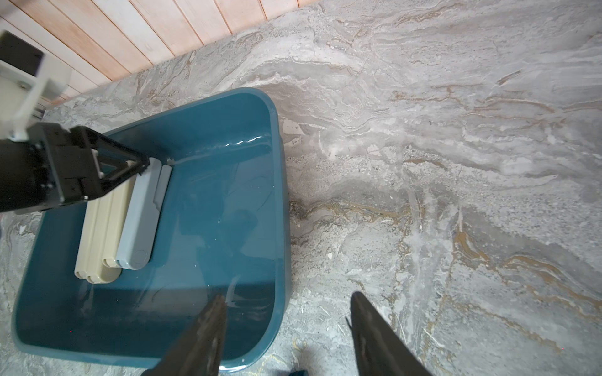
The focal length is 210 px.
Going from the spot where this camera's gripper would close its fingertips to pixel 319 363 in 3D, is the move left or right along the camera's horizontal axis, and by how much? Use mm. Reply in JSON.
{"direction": "right", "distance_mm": 28}

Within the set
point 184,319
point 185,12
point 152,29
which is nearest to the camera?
point 184,319

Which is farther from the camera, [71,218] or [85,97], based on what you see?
[85,97]

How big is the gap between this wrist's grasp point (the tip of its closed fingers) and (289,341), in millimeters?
153

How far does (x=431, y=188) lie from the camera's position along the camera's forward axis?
8.27 inches

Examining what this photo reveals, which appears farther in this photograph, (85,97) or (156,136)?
(85,97)

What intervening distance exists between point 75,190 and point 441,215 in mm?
347

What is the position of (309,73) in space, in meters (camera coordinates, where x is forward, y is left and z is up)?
(0.301, -0.028, 0.149)

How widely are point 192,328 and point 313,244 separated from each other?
0.564 feet

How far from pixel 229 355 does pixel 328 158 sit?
0.667ft

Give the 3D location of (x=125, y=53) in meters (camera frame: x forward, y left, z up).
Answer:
(0.445, 0.346, 0.260)

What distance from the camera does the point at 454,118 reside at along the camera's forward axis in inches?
8.70

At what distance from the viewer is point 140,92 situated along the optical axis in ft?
1.46

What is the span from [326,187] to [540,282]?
189 mm

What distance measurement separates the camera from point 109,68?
18.75 inches

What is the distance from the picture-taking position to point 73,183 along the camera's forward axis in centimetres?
19.7

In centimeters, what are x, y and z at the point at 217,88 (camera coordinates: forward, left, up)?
(36.5, 12.5, 15.6)

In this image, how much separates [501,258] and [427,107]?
0.496 feet

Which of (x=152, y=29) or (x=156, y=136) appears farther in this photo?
(x=152, y=29)

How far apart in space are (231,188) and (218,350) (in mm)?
218

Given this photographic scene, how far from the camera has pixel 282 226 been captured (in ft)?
0.58

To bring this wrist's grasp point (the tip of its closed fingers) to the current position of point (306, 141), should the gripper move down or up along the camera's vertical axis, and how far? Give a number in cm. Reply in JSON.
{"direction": "up", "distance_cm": 10.3}

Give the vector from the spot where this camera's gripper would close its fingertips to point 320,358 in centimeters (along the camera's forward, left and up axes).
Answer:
(10.6, -2.9, -10.5)

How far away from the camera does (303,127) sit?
10.98 inches

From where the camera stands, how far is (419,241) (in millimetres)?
201

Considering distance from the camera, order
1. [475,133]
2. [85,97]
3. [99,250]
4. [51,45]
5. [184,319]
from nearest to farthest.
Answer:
[475,133] → [184,319] → [99,250] → [51,45] → [85,97]

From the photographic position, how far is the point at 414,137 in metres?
0.23
